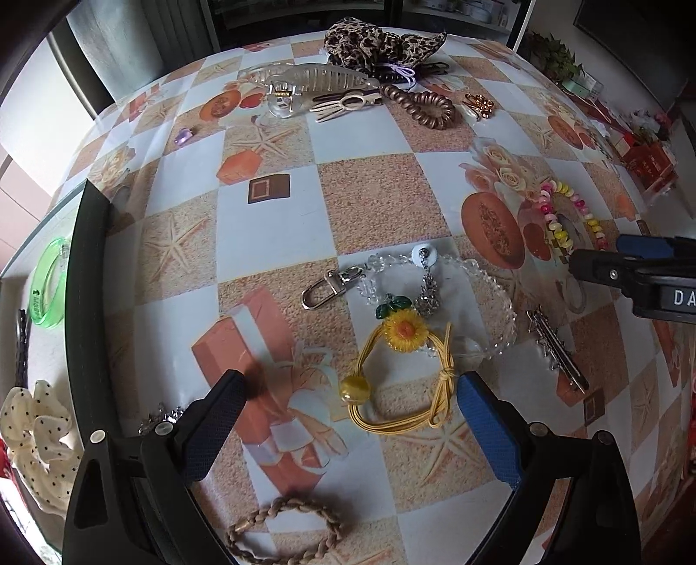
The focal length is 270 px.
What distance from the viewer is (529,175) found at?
0.152 metres

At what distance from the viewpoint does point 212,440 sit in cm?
7.5

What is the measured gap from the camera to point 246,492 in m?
0.095

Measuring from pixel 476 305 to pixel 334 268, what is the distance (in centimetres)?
7.2

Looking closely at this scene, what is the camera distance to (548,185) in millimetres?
144

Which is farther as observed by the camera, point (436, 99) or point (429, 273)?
point (436, 99)

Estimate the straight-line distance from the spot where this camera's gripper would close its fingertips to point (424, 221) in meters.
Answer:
0.085

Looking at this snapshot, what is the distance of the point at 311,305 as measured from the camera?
0.401 ft

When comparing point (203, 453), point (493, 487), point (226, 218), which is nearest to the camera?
point (203, 453)

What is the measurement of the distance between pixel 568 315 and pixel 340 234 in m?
0.143

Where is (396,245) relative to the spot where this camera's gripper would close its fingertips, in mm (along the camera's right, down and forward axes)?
(23, -61, 2)

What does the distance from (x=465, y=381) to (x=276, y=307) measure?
0.295 ft

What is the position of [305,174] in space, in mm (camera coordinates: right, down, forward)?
(-27, -73, 145)

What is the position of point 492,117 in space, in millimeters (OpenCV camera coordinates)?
(124, -158, 172)

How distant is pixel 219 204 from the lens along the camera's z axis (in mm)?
139

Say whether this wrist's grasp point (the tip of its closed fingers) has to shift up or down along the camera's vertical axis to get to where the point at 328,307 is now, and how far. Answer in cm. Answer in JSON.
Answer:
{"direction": "up", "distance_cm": 3.0}

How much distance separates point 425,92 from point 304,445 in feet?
0.789

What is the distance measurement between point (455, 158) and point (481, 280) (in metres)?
0.088

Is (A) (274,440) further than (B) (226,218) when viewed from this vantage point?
No

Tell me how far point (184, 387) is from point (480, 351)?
14.6 cm

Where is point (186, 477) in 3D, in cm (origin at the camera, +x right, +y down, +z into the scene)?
(-4.8, 5.2, 5.4)

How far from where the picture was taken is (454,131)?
0.532ft

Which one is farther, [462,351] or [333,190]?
[333,190]

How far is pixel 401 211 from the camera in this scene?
13.8cm

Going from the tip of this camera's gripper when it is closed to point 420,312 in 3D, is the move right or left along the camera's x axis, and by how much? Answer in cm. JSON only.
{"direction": "right", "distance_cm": 3.2}

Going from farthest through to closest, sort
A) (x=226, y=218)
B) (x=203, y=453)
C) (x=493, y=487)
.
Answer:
(x=226, y=218)
(x=493, y=487)
(x=203, y=453)

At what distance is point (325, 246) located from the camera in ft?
0.430
